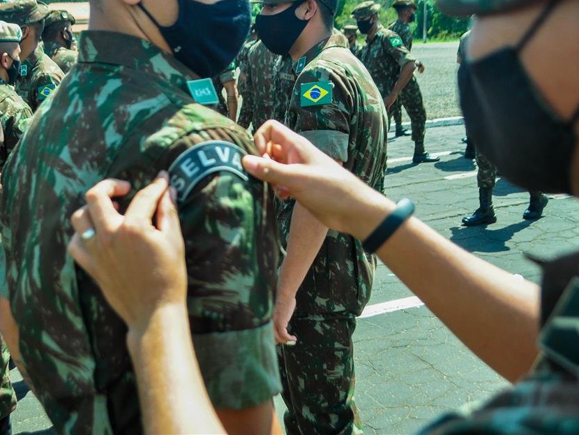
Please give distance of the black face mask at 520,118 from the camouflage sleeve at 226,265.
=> 0.322 meters.
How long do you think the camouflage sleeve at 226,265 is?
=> 0.294 meters.
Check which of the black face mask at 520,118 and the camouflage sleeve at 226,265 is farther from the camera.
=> The camouflage sleeve.
